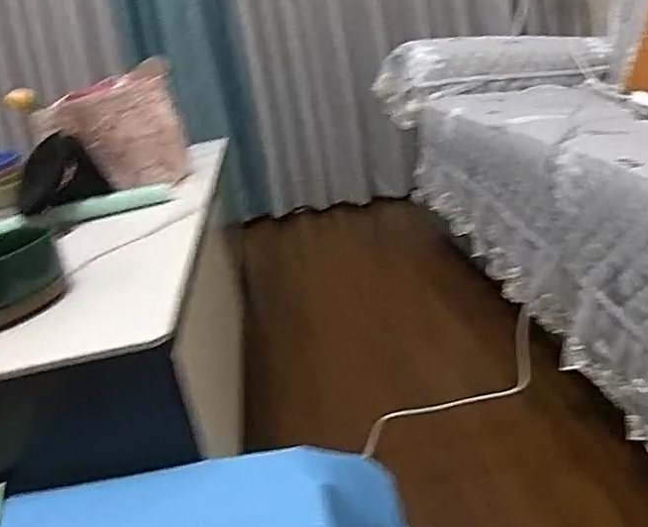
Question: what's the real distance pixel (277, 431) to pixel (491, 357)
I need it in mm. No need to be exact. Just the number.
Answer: 426

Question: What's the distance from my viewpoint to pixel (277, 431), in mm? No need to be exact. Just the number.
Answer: 976

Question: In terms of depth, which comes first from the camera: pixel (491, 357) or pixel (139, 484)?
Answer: pixel (139, 484)

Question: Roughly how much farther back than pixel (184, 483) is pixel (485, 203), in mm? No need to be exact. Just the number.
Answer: 842

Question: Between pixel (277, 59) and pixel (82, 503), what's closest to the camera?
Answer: pixel (82, 503)

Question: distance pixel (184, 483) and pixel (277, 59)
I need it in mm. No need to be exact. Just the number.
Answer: 1936

